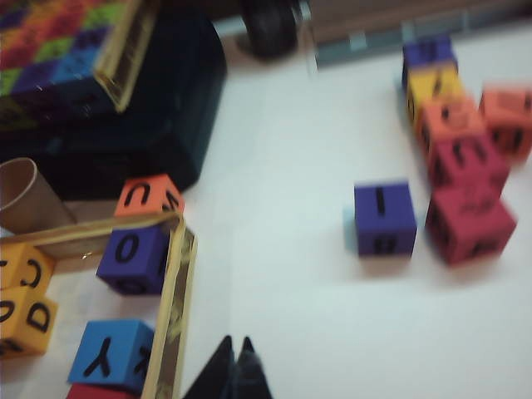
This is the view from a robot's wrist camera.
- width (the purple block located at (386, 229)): 5 cm.
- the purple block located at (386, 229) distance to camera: 33 cm.
